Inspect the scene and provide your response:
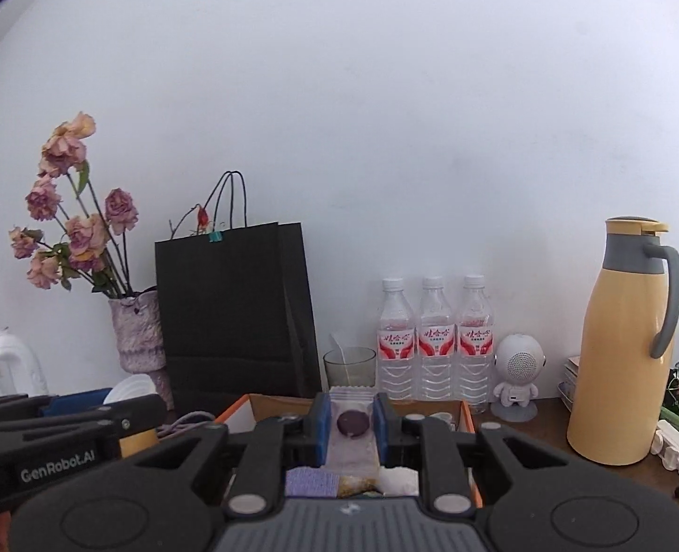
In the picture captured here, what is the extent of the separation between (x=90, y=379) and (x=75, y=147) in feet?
2.307

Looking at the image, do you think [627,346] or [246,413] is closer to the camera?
[627,346]

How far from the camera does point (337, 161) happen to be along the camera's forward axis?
1.864 feet

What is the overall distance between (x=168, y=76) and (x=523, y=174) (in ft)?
2.432

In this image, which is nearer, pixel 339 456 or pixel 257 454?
pixel 257 454

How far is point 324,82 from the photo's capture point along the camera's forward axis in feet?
1.827

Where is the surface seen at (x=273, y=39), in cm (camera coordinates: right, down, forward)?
(-13.2, -46.9, 56.5)

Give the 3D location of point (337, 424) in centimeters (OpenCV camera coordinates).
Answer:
(-0.1, 5.2, 11.6)

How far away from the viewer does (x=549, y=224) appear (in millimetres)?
503

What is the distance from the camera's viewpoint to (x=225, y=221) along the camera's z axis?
0.611 m

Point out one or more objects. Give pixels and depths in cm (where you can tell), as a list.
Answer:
- box (463,409): 40.8 cm
- clear-wrapped dark purple candy (354,422)
- yellow jug (623,347): 30.5 cm

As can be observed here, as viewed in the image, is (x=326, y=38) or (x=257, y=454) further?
(x=326, y=38)

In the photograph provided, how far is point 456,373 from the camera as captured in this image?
1.690ft

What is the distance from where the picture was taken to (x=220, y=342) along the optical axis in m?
0.528

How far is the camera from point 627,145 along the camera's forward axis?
1.461 feet

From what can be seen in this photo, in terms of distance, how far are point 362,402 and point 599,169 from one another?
61.3 centimetres

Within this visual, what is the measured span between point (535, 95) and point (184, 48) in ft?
2.347

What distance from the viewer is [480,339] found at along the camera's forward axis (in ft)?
1.620
